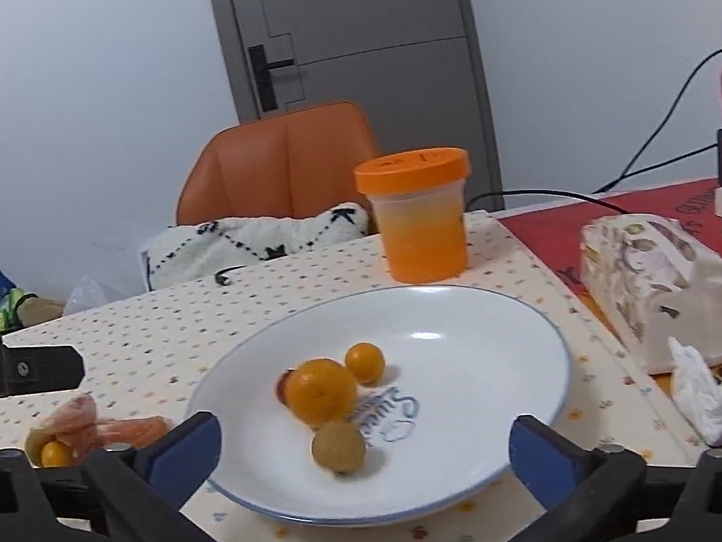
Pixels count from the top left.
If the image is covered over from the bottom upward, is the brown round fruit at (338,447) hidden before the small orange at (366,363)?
yes
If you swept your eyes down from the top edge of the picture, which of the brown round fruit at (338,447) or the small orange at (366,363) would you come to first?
the small orange
